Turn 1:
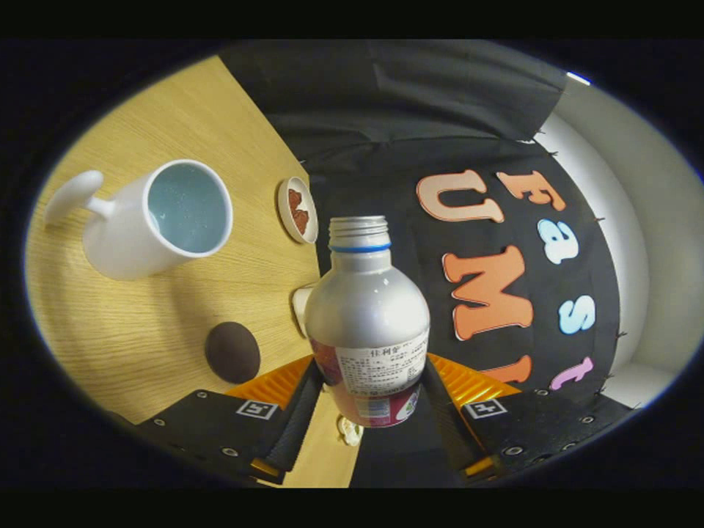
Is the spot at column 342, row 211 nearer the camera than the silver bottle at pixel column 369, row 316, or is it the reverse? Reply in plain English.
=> Looking at the spot at column 342, row 211 and the silver bottle at pixel column 369, row 316, the camera sits closer to the silver bottle at pixel column 369, row 316.
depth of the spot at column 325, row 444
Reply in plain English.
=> The depth at the spot at column 325, row 444 is 38.4 cm.
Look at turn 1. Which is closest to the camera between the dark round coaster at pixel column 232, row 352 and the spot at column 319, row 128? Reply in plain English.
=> Looking at the dark round coaster at pixel column 232, row 352 and the spot at column 319, row 128, the camera sits closer to the dark round coaster at pixel column 232, row 352.
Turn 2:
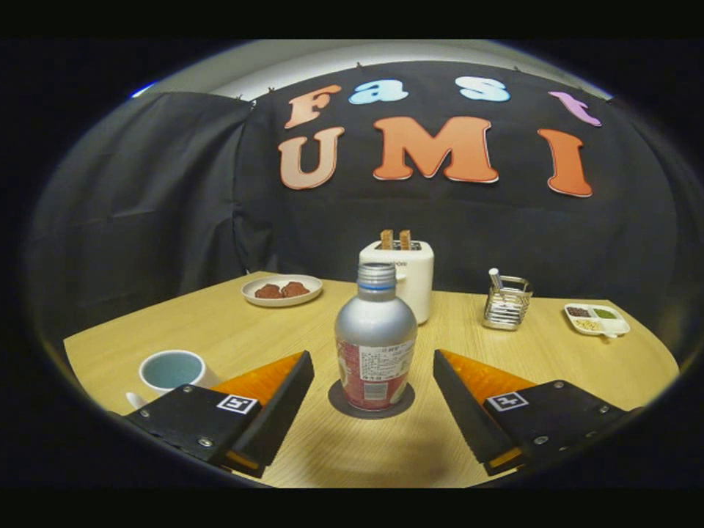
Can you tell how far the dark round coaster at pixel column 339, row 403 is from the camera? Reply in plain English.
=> The z-distance from the camera to the dark round coaster at pixel column 339, row 403 is 23.5 cm.
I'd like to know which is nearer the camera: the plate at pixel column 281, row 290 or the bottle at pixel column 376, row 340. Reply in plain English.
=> Looking at the plate at pixel column 281, row 290 and the bottle at pixel column 376, row 340, the camera sits closer to the bottle.
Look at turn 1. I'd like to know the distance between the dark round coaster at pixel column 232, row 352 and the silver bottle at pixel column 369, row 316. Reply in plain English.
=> Straight-line distance, the dark round coaster at pixel column 232, row 352 to the silver bottle at pixel column 369, row 316: 23.3 cm.
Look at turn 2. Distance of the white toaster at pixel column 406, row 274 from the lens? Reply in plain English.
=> From the lens, the white toaster at pixel column 406, row 274 is about 39.7 cm away.
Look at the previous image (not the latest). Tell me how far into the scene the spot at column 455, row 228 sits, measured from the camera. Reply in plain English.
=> Along the camera's viewing axis, the spot at column 455, row 228 is 76.1 cm out.
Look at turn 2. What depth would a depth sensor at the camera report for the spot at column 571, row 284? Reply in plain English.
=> The estimated depth of the spot at column 571, row 284 from the camera is 50.6 cm.
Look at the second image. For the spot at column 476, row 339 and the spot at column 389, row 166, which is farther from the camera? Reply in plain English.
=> Of the spot at column 476, row 339 and the spot at column 389, row 166, the one sitting further away is the spot at column 389, row 166.
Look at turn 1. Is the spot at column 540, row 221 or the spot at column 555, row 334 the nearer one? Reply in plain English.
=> In the depth comparison of the spot at column 540, row 221 and the spot at column 555, row 334, the closer one is the spot at column 555, row 334.
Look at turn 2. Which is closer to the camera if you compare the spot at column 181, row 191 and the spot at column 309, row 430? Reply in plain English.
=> Out of the spot at column 181, row 191 and the spot at column 309, row 430, closest to the camera is the spot at column 309, row 430.
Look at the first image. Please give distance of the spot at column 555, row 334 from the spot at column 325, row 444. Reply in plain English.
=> The spot at column 555, row 334 and the spot at column 325, row 444 sit about 84.8 cm from each other.
